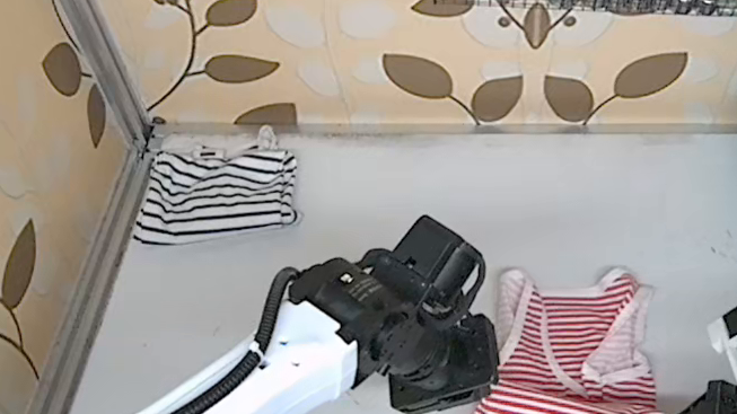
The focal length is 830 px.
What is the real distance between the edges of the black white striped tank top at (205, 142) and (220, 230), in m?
0.163
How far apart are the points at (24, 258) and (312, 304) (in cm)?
59.2
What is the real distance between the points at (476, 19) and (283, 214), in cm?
36.6
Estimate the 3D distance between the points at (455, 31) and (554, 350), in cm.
45.1
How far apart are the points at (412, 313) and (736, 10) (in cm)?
53.5
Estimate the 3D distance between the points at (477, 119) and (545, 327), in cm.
38.2
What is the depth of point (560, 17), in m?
1.117
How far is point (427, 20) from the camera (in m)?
1.113
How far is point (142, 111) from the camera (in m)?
1.247
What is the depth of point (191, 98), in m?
1.225
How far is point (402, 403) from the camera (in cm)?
73.2
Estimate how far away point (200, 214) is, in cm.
109.6
